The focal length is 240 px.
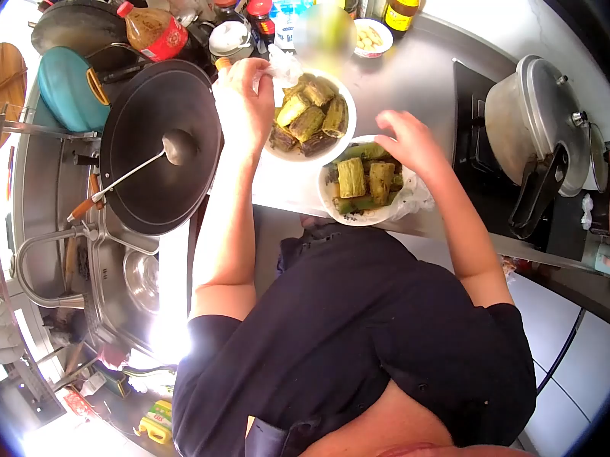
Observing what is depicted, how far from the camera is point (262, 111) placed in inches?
9.60

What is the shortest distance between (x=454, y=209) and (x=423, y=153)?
97mm

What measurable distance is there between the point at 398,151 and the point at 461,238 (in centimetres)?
16.6

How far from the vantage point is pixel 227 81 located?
0.227m

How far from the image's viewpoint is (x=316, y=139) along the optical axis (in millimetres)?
441

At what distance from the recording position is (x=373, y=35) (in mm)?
391

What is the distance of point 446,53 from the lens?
0.414 meters

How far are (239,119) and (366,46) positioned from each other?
1.362 feet

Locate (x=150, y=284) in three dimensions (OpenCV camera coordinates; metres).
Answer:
(-0.650, 0.250, 0.818)

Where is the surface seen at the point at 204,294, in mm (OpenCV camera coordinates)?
(-134, 90, 285)

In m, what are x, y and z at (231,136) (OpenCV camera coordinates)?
(-0.090, -0.112, 0.262)

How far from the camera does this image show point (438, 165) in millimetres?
302

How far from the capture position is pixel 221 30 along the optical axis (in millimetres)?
363

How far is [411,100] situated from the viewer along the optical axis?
18.84 inches

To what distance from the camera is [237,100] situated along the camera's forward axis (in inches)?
8.97
